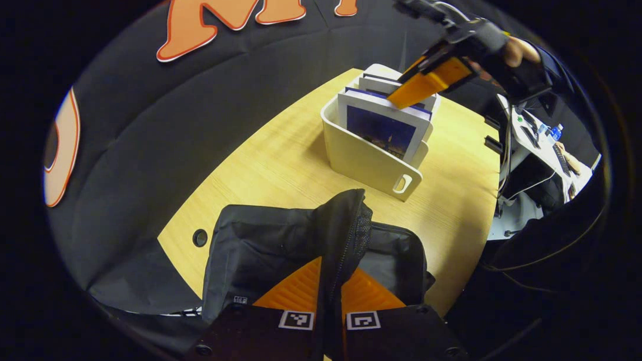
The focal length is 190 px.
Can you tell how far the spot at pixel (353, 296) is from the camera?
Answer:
Depth: 8.3 cm.
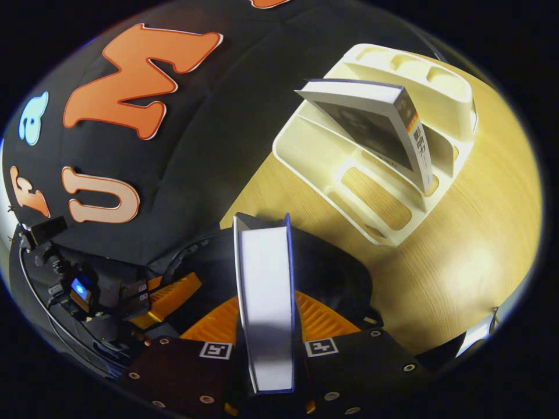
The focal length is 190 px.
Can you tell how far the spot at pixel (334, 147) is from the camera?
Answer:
Depth: 33.7 cm.
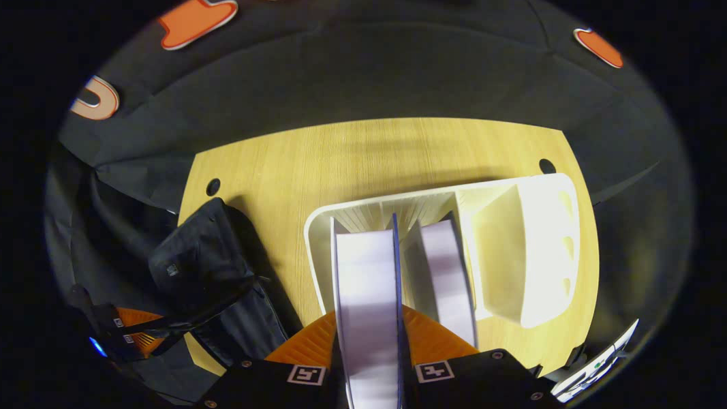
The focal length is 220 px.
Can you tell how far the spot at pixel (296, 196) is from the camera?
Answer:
Depth: 43.6 cm.
